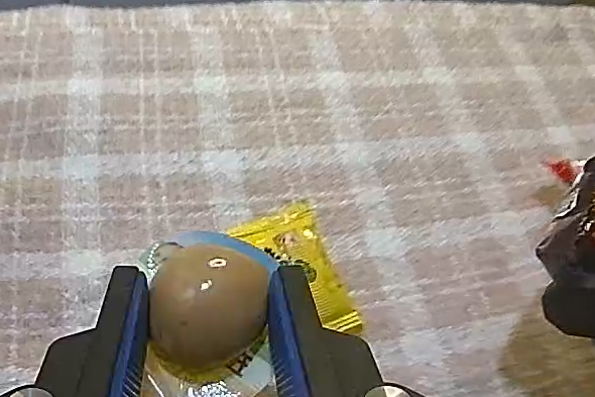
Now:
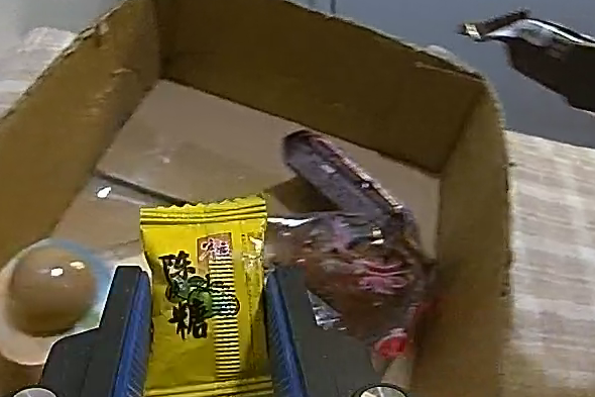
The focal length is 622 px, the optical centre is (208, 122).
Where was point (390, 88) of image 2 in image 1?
out of view
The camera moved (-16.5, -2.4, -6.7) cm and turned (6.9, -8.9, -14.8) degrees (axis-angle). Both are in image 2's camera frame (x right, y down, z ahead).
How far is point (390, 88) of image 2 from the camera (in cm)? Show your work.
Match in image 1: out of view, so can't triangulate
Depth by eye: about 28.4 cm
